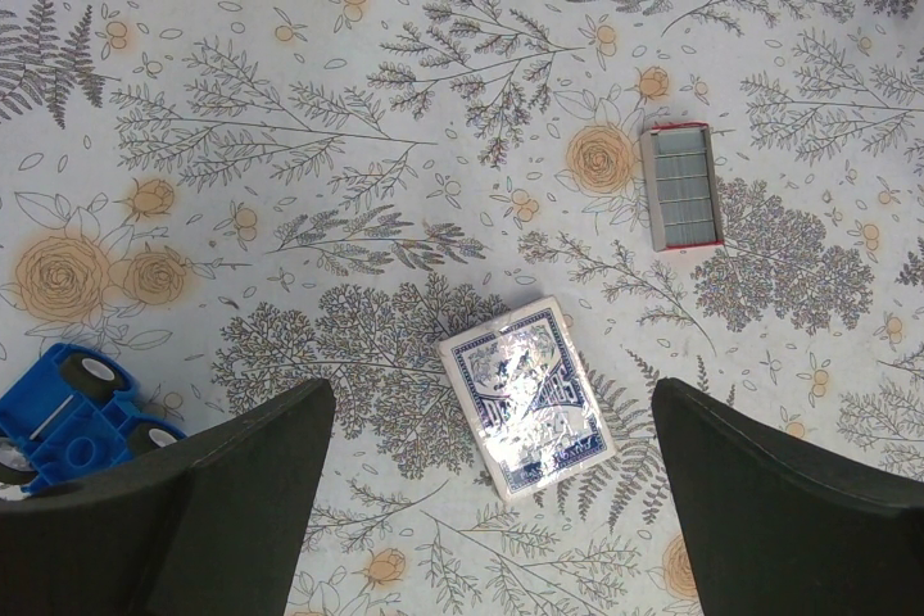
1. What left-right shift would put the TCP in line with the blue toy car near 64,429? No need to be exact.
Left 8 inches.
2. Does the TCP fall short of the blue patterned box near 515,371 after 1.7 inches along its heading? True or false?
True.
